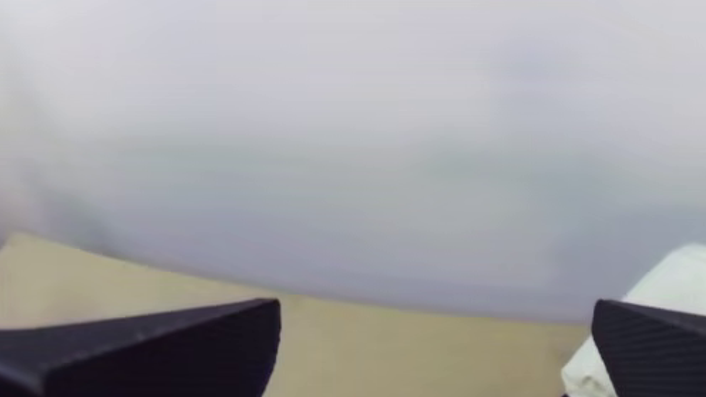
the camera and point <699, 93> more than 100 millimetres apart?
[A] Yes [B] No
[A]
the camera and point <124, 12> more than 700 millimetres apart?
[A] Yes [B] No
[B]
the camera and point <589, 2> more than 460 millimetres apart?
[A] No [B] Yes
[A]
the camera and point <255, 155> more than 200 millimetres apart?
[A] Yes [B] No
[A]
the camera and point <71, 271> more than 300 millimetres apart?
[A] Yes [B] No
[A]
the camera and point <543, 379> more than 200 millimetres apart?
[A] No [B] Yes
[B]
